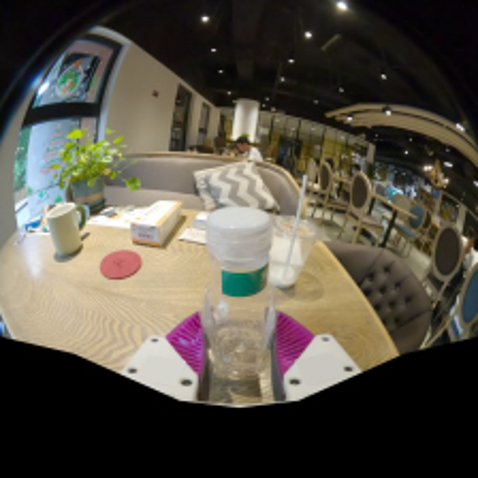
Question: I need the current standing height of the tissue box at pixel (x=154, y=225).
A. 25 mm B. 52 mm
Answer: B

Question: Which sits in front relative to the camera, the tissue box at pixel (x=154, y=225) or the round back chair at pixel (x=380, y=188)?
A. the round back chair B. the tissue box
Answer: B

